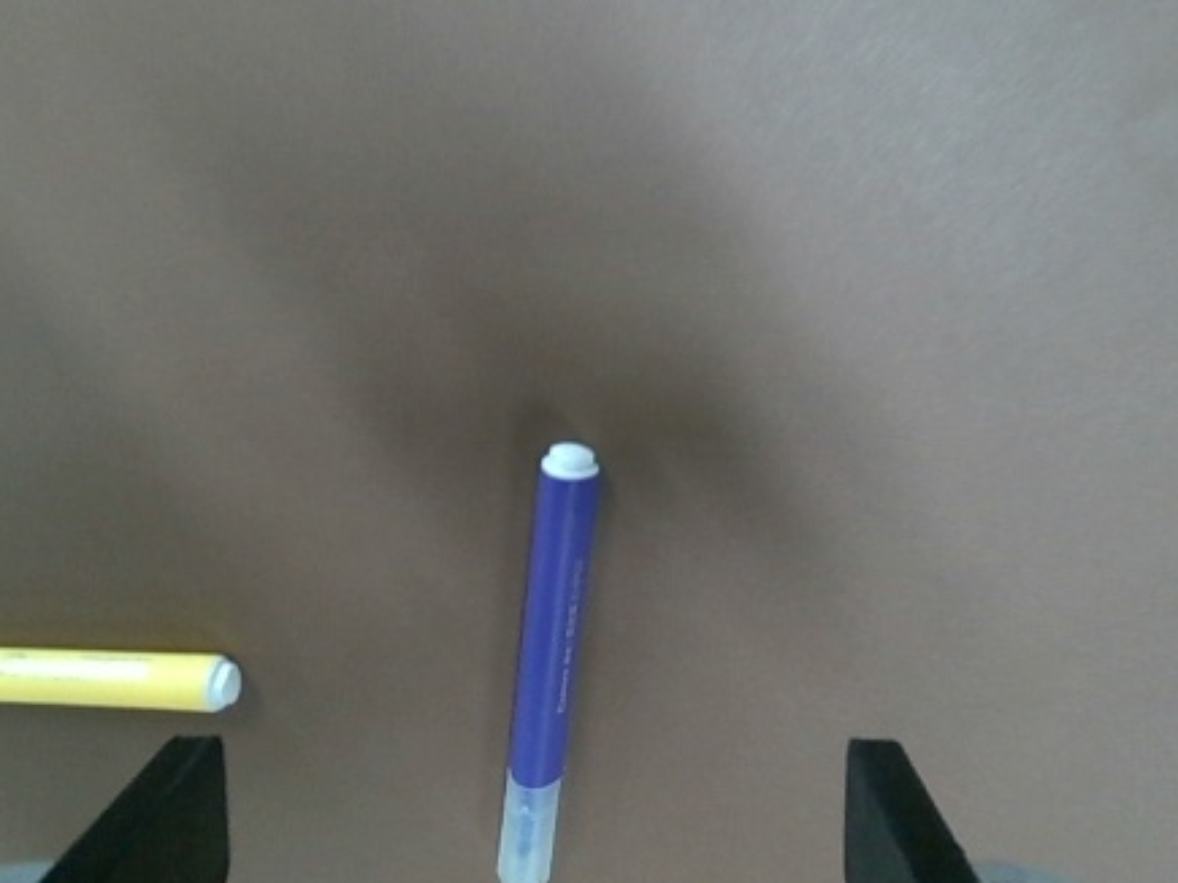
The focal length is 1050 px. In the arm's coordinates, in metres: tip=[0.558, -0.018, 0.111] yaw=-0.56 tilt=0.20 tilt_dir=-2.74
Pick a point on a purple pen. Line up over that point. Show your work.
Purple pen: at (570, 483)
Where the gripper would land: (616, 489)
Error right in the picture ≈ -0.012 m
Error up in the picture ≈ 0.004 m
Picture right, in the arm's axes = (cos(yaw), sin(yaw)) = (cos(-0.56), sin(-0.56)) = (0.847, -0.531)
Picture up, in the arm's axes = (-sin(yaw), cos(yaw)) = (0.531, 0.847)
Move = error right * picture right + error up * picture up = -0.012 * (0.847, -0.531) + 0.004 * (0.531, 0.847) = (-0.008, 0.010) m
Goal = tip + move = (0.558, -0.018) + (-0.008, 0.010) = (0.550, -0.008) m
Length of the move = sqrt((-0.008)^2 + 0.010^2) = 0.013 m
Already lined up (within 0.02 m)? 0.013 < 0.02, so yes
